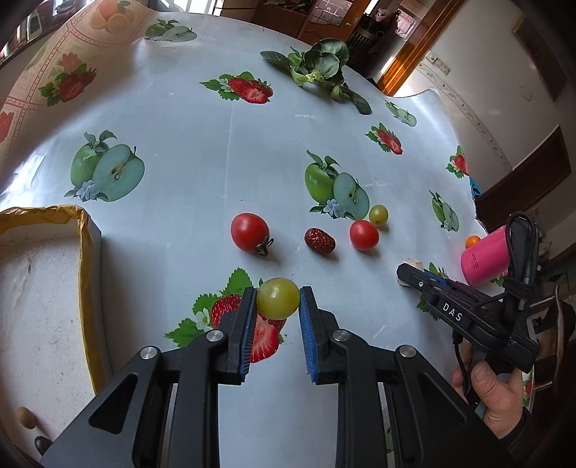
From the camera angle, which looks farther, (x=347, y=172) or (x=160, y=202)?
(x=347, y=172)

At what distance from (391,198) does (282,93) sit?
0.683ft

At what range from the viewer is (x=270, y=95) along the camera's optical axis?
0.247 meters

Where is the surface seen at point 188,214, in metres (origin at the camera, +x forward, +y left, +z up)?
(0.176, 0.074, 0.018)

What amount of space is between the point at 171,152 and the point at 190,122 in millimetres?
40

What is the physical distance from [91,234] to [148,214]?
0.056 metres

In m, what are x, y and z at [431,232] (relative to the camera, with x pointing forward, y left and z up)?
(0.279, -0.234, 0.006)

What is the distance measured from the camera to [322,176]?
9.35 inches

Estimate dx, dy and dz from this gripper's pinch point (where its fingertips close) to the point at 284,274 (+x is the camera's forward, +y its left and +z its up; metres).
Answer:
(0.055, -0.007, 0.002)

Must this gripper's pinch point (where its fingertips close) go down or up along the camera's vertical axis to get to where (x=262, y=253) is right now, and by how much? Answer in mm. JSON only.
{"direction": "up", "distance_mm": 20}

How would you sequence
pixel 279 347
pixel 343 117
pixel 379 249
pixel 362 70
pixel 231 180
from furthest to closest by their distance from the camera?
pixel 362 70 → pixel 343 117 → pixel 379 249 → pixel 231 180 → pixel 279 347

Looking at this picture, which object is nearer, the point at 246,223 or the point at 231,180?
the point at 246,223

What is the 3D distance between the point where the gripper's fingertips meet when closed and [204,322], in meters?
0.063

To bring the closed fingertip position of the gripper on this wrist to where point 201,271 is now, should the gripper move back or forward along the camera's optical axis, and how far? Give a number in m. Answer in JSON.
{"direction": "forward", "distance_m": 0.033}

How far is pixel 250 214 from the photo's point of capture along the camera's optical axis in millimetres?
171

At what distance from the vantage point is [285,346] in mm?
158

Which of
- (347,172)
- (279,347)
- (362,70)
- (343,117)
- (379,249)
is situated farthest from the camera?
(362,70)

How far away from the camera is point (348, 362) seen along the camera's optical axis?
0.202 ft

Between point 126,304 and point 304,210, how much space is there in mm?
180

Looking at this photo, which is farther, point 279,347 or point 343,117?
point 343,117

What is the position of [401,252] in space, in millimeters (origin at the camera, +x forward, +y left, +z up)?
(241, -153, -20)

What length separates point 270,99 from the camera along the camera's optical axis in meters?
0.245

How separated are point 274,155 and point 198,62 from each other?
0.597ft

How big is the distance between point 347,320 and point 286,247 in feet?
0.287

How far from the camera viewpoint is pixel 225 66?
0.758 feet

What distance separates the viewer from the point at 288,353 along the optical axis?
15.6cm

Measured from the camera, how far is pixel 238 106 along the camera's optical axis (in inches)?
8.69
